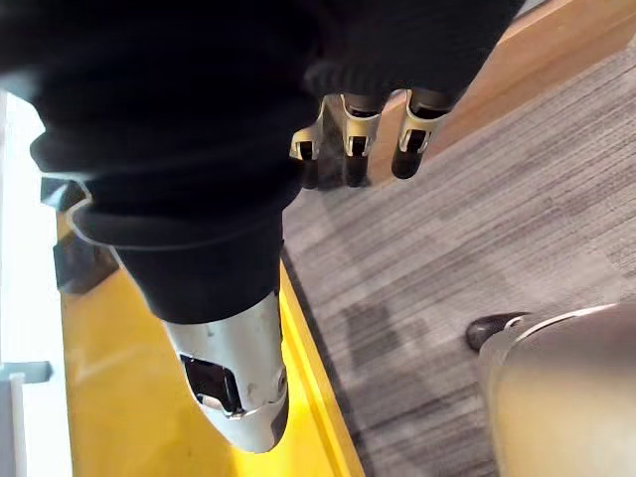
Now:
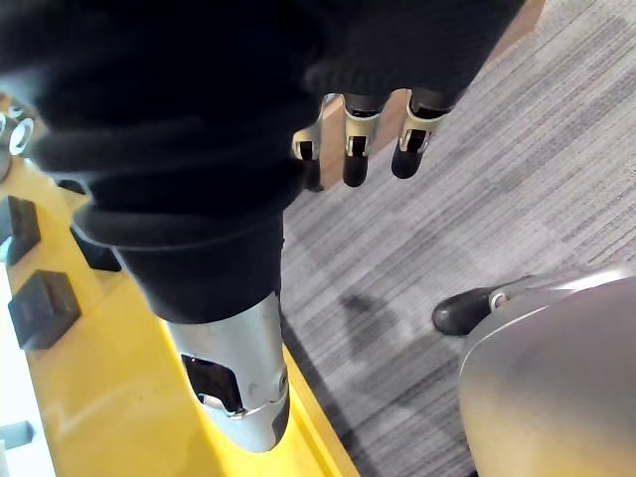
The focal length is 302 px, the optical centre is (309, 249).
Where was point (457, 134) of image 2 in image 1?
[525, 147]
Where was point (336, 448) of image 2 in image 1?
[348, 446]
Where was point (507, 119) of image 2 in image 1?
[582, 139]
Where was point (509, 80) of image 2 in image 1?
[590, 98]
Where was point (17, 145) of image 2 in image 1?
hidden
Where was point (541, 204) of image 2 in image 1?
[607, 233]
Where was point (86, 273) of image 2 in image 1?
hidden
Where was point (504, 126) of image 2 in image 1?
[578, 145]
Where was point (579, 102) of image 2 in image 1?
out of view
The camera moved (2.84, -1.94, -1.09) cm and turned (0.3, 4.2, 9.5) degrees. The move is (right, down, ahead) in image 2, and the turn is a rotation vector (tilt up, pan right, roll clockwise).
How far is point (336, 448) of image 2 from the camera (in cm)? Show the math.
Match in image 1: (348, 446)
Lens distortion: small
Corrected for the turn = (348, 446) rotated by (-0.3, -4.2, -9.5) degrees = (358, 439)
Disparity in x = 358 − 336 = 22 px
Pixels from centre = 358 − 309 = 49 px
Depth = (focal length × move right − pixels from centre × move ahead) / disparity = (302 × 2.84 − 49 × (-1.09)) / 22 = (857.68 − (-53.41)) / 22 = 911.09 / 22 = 41.4 cm
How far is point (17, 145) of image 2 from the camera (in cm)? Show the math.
Match in image 1: hidden, so can't triangulate
Estimated depth ≈ 67.6 cm
